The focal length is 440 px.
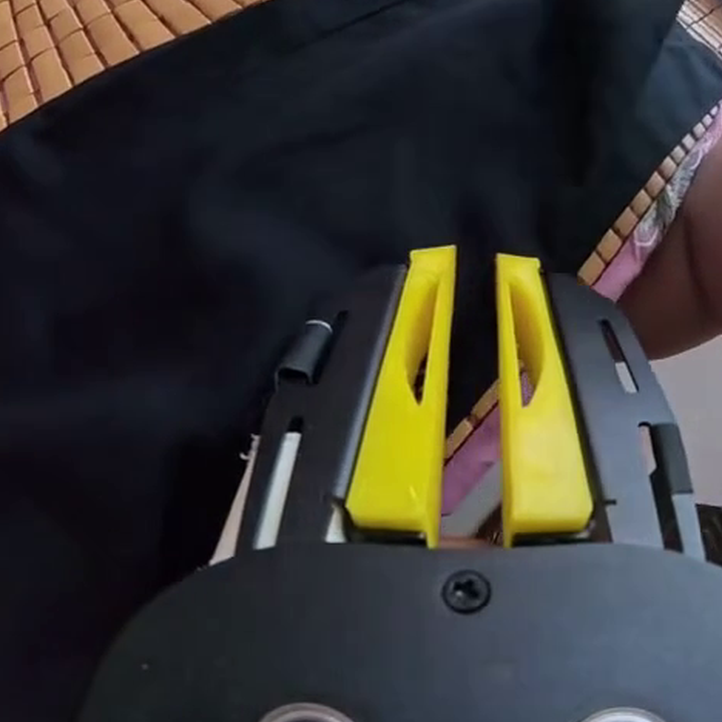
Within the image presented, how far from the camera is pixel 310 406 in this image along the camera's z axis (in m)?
0.085

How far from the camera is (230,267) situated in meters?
0.216

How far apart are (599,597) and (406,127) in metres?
0.259

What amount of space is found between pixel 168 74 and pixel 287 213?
0.138 metres

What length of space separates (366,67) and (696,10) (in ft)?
1.661

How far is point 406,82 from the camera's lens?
0.246 m

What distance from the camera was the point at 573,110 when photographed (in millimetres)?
258

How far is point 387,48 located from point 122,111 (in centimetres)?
18.4

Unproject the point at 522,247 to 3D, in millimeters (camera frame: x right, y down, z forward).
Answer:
(92, -64, 232)

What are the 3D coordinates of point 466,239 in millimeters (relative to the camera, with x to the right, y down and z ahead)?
(58, -67, 230)

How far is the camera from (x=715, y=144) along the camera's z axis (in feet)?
0.991

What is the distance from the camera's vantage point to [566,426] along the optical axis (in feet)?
0.241

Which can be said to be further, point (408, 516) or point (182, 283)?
point (182, 283)

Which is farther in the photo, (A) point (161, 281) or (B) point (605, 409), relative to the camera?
(A) point (161, 281)

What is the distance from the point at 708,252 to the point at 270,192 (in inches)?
13.94

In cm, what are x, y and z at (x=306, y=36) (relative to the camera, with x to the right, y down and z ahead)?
(-5.2, -21.8, 24.9)

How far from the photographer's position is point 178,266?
21.4cm

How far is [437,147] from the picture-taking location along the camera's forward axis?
0.784 ft

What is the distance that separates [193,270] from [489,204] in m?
0.169

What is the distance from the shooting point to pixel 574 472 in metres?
0.067

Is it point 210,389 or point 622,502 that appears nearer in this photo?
point 622,502
